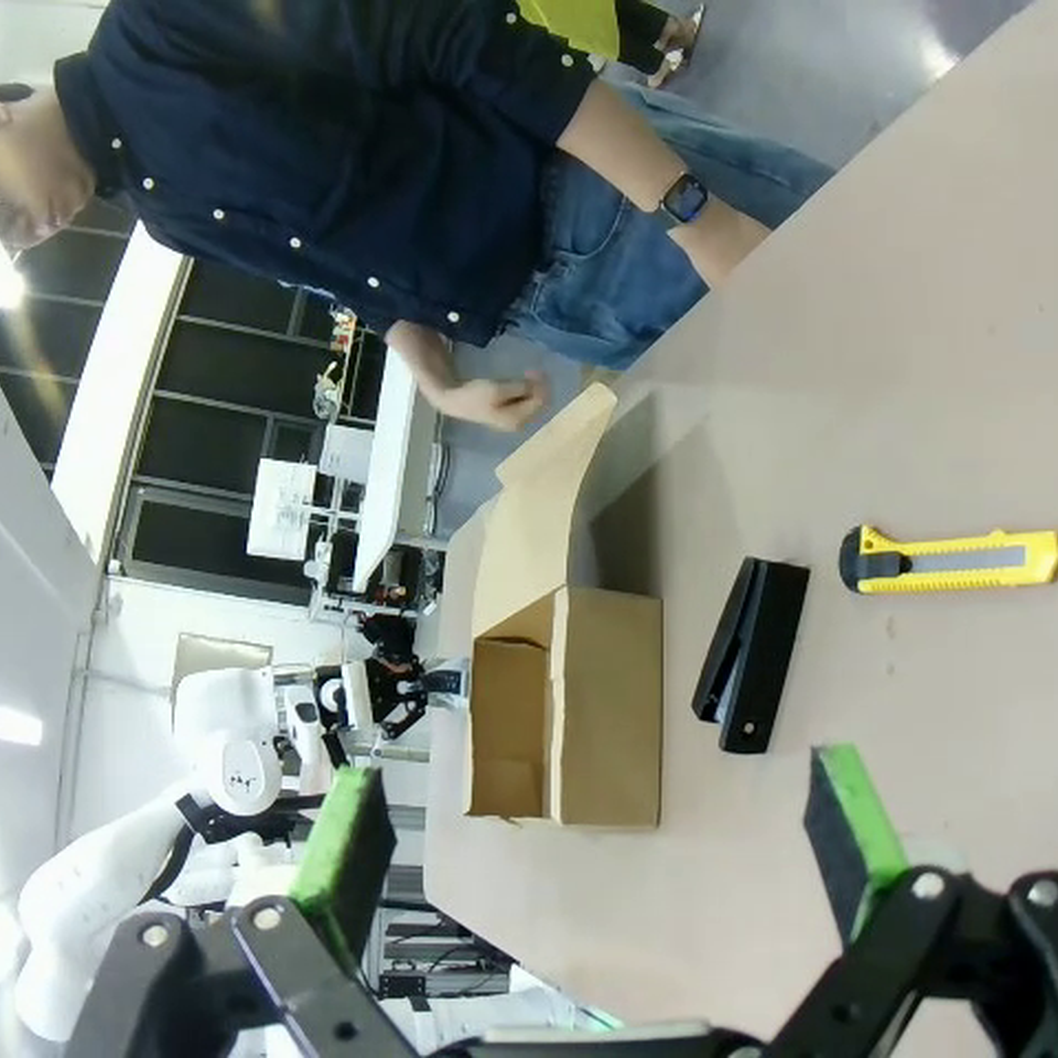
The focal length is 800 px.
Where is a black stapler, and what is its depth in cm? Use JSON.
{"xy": [752, 644], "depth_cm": 46.6}
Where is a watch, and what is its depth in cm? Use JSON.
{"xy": [684, 199], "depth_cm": 68.7}
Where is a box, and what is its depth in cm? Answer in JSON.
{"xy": [567, 655], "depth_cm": 59.0}
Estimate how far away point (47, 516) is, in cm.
403.3
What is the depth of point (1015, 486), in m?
0.334
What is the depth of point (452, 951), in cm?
264.4
